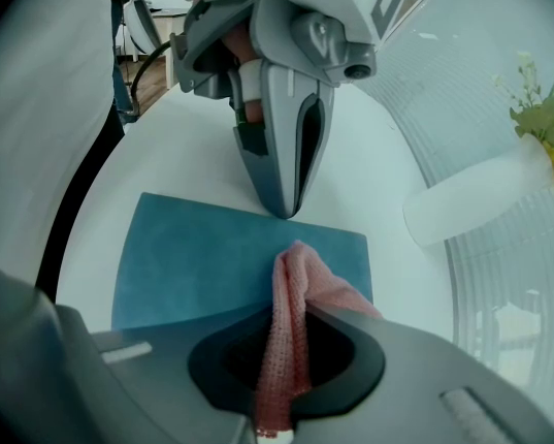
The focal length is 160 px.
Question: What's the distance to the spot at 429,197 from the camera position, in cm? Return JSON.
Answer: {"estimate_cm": 18.4}

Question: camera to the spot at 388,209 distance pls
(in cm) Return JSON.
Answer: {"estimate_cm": 21.5}

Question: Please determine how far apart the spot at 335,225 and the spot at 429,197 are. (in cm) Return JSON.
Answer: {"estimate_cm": 18.7}

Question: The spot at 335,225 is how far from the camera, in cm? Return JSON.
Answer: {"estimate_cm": 16.3}

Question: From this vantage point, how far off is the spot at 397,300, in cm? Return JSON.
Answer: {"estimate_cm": 15.6}

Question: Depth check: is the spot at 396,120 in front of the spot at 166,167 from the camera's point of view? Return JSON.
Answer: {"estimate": false}

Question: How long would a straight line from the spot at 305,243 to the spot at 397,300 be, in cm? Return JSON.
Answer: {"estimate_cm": 15.8}

